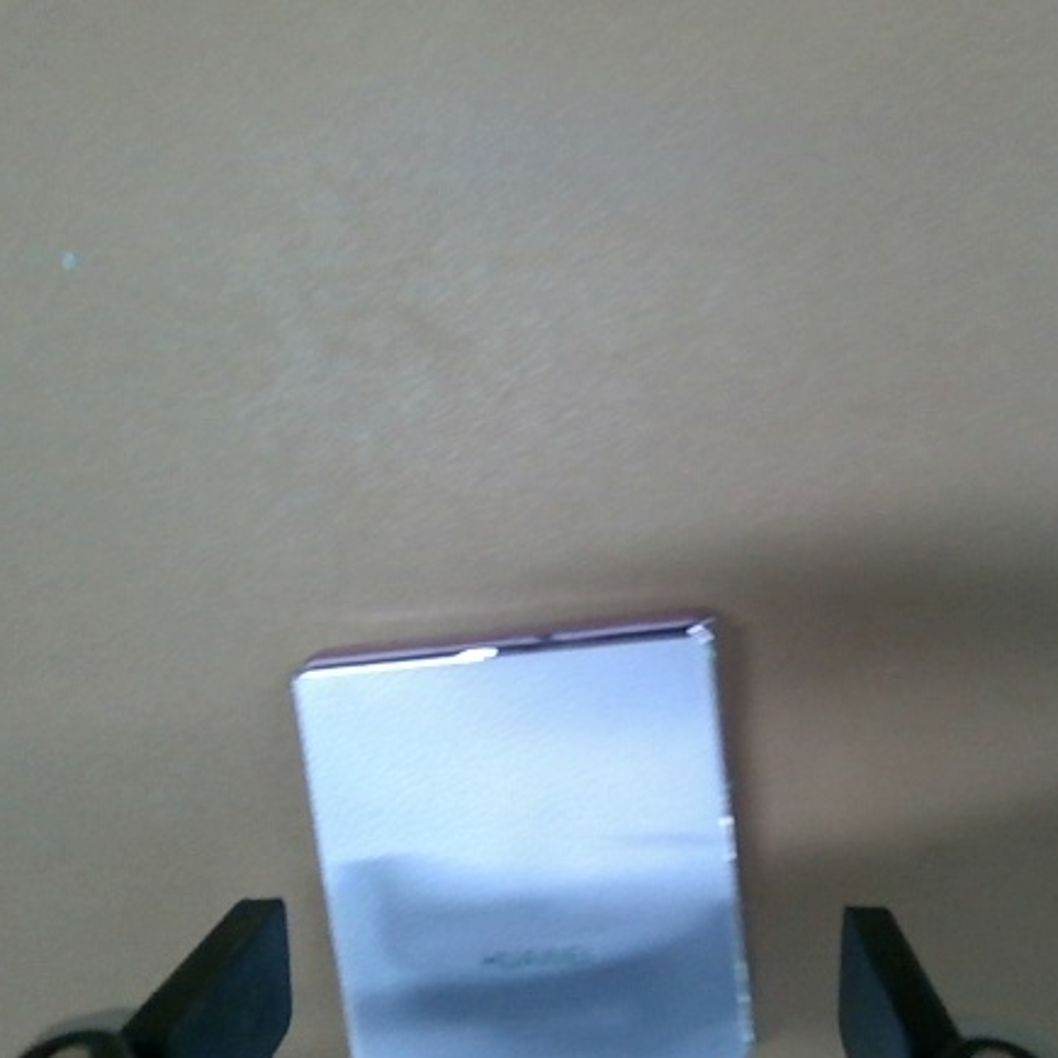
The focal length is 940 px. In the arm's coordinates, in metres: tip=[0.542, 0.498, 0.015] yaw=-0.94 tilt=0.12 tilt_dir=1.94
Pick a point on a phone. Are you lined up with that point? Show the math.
Phone: at (524, 808)
Where the gripper would land: (580, 913)
Gap right in the image ~ -0.010 m
Gap up in the image ~ 0.021 m
Image right, in the arm's axes = (cos(yaw), sin(yaw)) = (cos(-0.94), sin(-0.94)) = (0.590, -0.808)
Image up, in the arm's axes = (-sin(yaw), cos(yaw)) = (0.808, 0.590)
Move = gap right * image right + gap up * image up = -0.010 * (0.590, -0.808) + 0.021 * (0.808, 0.590) = (0.011, 0.020) m
Target = tip + move = (0.542, 0.498) + (0.011, 0.020) = (0.553, 0.518) m
Distance to move = sqrt(0.011**2 + 0.020**2) = 0.023 m
Lined up (within 0.02 m)? 0.023 >= 0.02, so no
